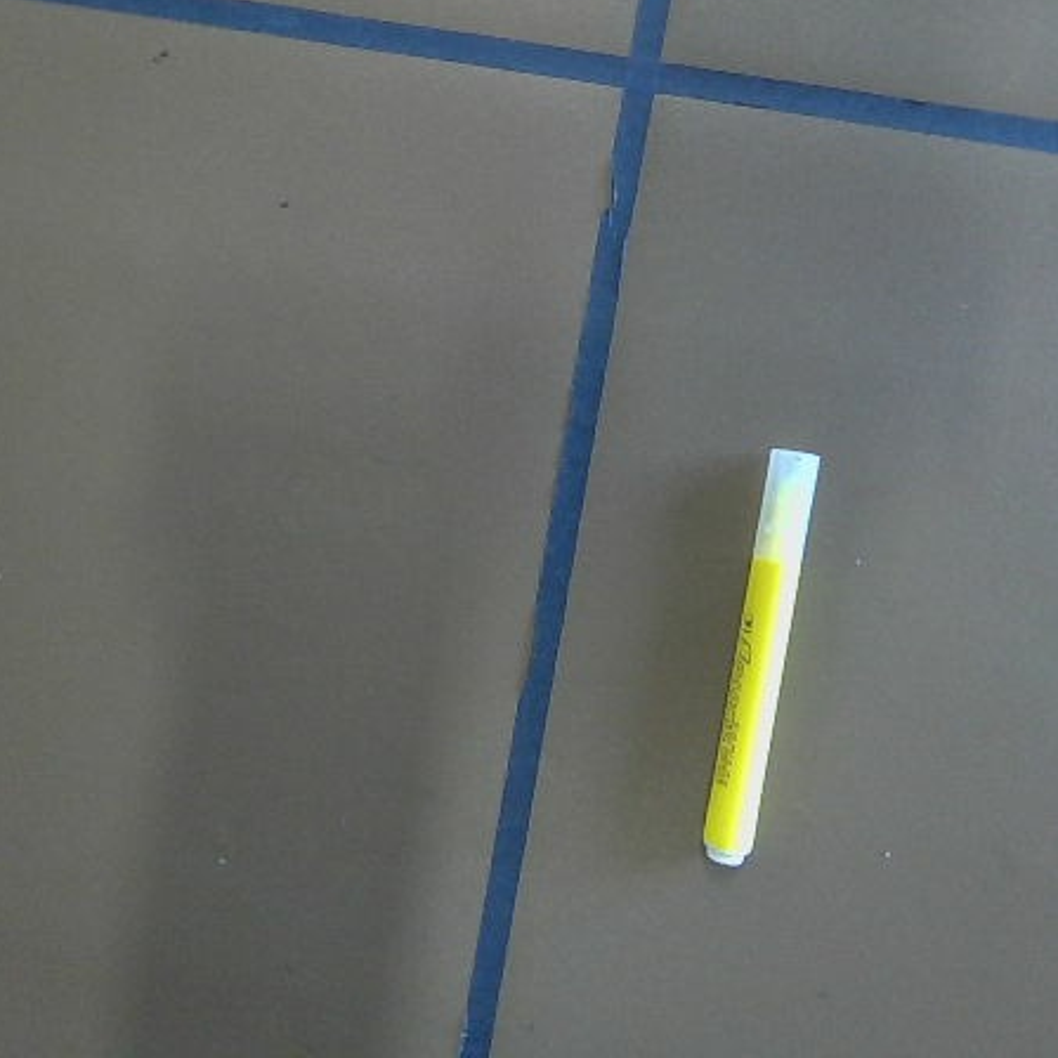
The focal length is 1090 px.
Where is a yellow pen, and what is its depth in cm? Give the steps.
Location: (792, 468)
Endpoints: (724, 862), (795, 453)
Apparent span = √((795 - 724)² + (862 - 453)²) = 415 px
Physical span ≈ 13.2 cm
Distance = focal length × physical span / apparent span = 1090 × 13.2 / 415 = 34.7 cm
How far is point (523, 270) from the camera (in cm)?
35.9
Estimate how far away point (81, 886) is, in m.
0.365
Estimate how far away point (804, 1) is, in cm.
35.5
